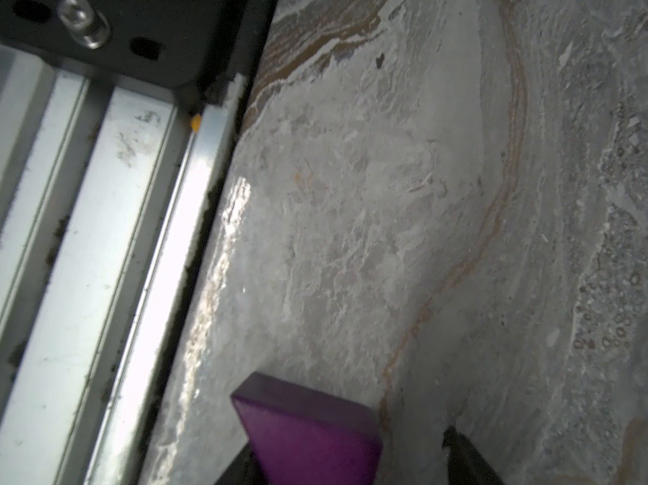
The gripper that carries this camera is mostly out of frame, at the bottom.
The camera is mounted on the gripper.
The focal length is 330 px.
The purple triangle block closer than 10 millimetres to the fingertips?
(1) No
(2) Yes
(1) No
